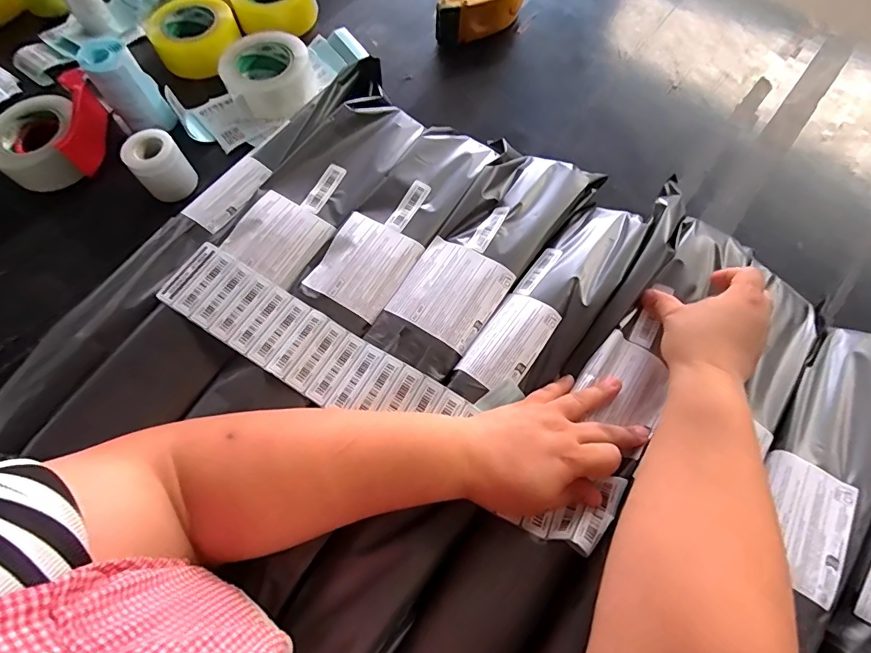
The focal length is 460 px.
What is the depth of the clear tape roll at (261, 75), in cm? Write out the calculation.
Endpoints: (218, 74), (315, 74)
Actual size ≈ 13.9 cm
Apparent size = 315 - 218 = 97 px
Distance from the camera = focal length · actual size / apparent size = 460 · 13.9 / 97 = 65.9 cm
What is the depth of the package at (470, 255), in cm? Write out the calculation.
Endpoints: (564, 161), (402, 361)
Actual size ≈ 26.8 cm
Apparent size = √((564 - 402)² + (361 - 161)²) = 257 px
Distance from the camera = focal length · actual size / apparent size = 460 · 26.8 / 257 = 48.0 cm
